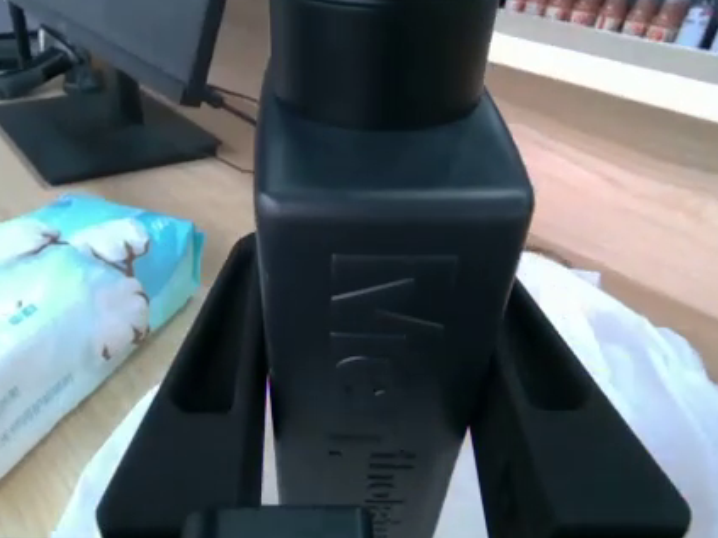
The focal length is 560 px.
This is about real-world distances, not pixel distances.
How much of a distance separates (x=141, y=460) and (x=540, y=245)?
0.484 m

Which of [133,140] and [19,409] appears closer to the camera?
[19,409]

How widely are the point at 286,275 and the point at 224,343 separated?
0.085ft

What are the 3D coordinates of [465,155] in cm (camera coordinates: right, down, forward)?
(1.3, -1.4, 7.2)

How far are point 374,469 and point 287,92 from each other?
68mm

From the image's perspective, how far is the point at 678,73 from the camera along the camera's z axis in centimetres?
36.1

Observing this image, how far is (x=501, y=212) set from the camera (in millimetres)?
68

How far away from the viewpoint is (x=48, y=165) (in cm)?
47.3

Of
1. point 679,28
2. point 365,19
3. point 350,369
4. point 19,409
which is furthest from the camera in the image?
point 679,28

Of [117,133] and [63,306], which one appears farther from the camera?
[117,133]

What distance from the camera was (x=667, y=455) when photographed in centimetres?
25.2

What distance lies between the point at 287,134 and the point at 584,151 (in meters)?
0.439

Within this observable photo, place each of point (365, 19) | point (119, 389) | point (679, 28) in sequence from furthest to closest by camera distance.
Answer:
1. point (679, 28)
2. point (119, 389)
3. point (365, 19)

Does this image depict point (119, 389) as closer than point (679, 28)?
Yes

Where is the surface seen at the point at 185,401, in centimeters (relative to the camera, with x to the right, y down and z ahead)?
(-2.5, 1.9, 8.0)

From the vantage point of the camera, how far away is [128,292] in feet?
0.885

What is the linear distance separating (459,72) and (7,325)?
0.708 feet

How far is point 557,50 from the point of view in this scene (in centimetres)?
39.6

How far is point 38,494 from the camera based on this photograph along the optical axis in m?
0.220

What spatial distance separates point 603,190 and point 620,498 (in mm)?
434

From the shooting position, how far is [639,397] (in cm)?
25.9

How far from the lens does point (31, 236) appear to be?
26.6cm

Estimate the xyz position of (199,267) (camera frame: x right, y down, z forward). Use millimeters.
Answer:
(-111, -1, 378)
